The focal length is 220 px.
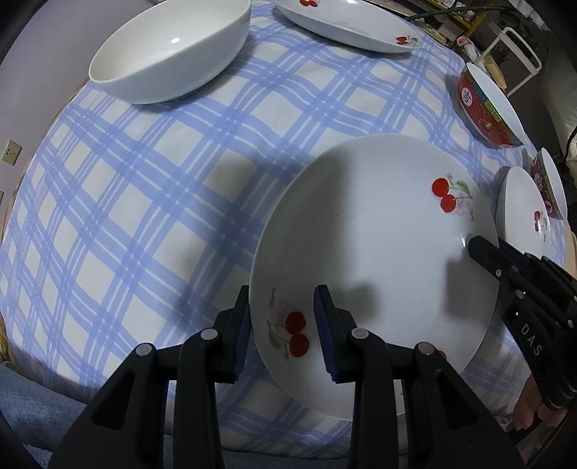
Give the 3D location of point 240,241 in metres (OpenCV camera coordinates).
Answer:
(-0.026, 0.004, 0.130)

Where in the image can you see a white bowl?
(169,54)

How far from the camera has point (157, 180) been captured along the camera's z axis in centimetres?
13.0

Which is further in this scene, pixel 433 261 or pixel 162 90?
pixel 433 261

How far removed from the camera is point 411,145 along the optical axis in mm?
118

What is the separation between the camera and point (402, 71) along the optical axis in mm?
159

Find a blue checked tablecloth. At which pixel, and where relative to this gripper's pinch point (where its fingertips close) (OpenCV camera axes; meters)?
[144,216], offset (-0.094, -0.047, -0.004)

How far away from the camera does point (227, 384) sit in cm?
11.5

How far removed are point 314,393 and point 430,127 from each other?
222 mm

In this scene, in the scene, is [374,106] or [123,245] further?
[374,106]

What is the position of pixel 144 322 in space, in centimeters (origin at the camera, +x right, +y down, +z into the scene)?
(-9.3, 5.7, 11.6)

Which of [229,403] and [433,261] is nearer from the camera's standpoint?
[229,403]

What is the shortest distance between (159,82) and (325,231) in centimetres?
14.1

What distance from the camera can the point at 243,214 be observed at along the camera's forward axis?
0.433 feet

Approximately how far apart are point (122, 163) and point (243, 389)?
0.182 metres

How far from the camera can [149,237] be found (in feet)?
0.410

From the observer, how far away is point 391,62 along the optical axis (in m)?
0.161

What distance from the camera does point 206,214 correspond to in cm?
13.0

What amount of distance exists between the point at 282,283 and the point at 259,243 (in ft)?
0.084
